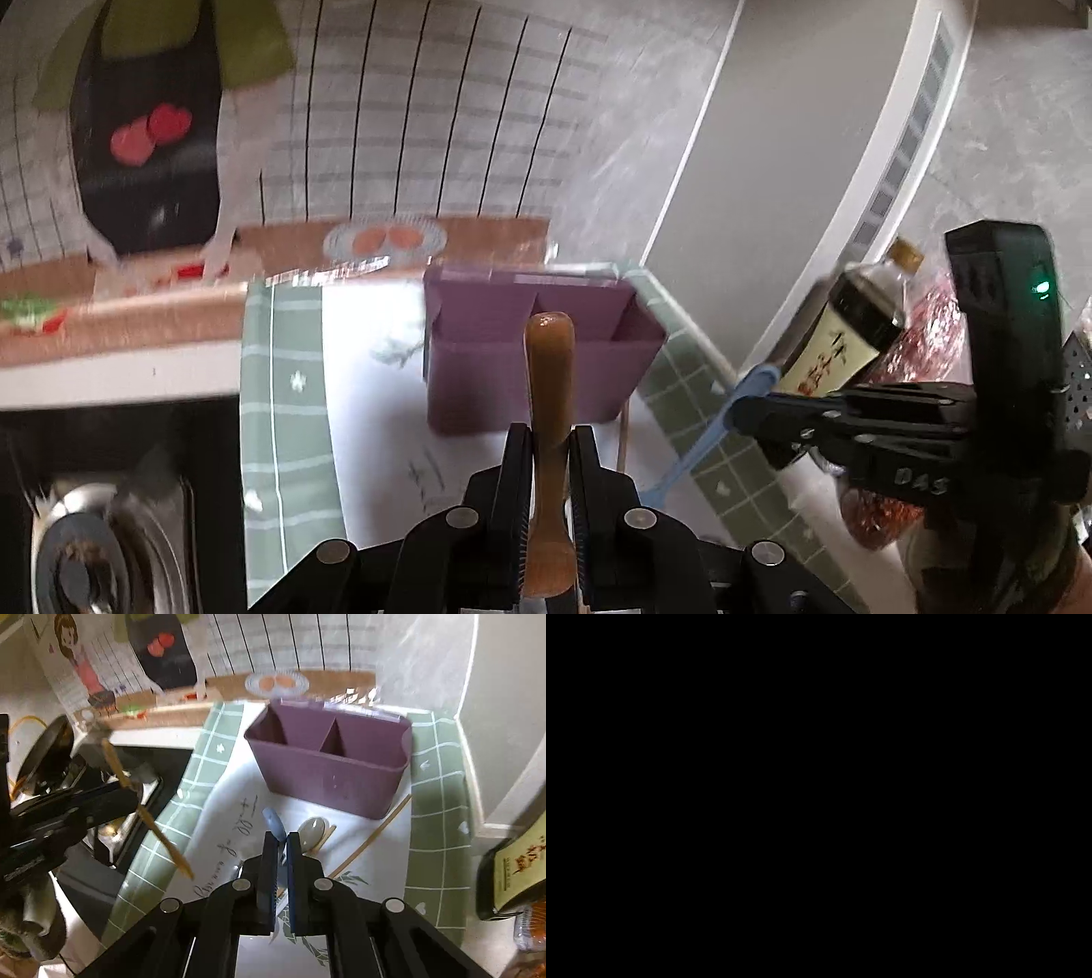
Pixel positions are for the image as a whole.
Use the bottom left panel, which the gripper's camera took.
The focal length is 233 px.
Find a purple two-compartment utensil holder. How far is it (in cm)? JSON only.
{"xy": [332, 763], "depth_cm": 23.5}
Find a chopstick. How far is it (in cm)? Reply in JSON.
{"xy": [371, 836], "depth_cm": 26.9}
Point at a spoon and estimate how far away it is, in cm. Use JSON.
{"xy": [311, 828], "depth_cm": 29.1}
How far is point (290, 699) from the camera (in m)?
0.306
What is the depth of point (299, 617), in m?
0.268
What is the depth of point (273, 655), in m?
0.330
